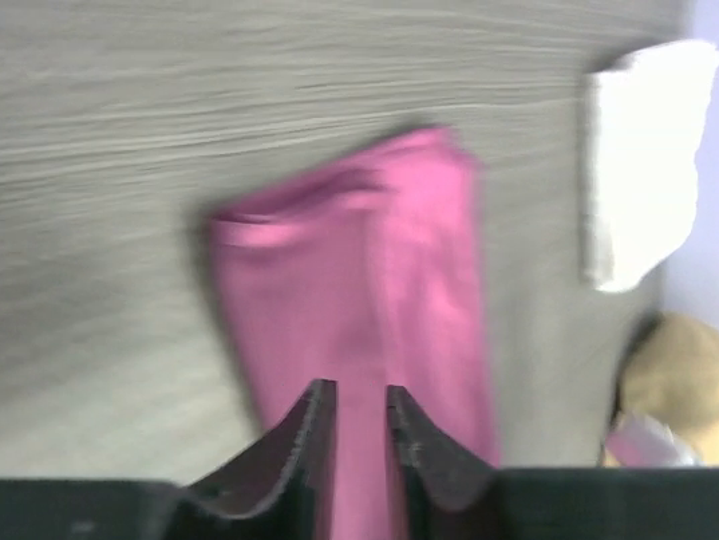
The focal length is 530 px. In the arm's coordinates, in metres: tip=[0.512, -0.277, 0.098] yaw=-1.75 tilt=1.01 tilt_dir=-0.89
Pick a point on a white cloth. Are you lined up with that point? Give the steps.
White cloth: at (647, 103)
Spot straight below the gripper: (213, 346)
Error right in the picture: about 0.366 m
Error up in the picture: about 0.143 m
Picture right, in the arm's axes = (cos(yaw), sin(yaw)) = (cos(-1.75), sin(-1.75)) = (-0.178, -0.984)
Picture up, in the arm's axes = (-sin(yaw), cos(yaw)) = (0.984, -0.178)
Move = error right * picture right + error up * picture up = 0.366 * (-0.178, -0.984) + 0.143 * (0.984, -0.178) = (0.076, -0.386) m
New position = tip + move = (0.512, -0.277) + (0.076, -0.386) = (0.588, -0.663) m
Length of the move = sqrt(0.076^2 + (-0.386)^2) = 0.393 m
Lined up (within 0.02 m)? 0.393 >= 0.02, so no
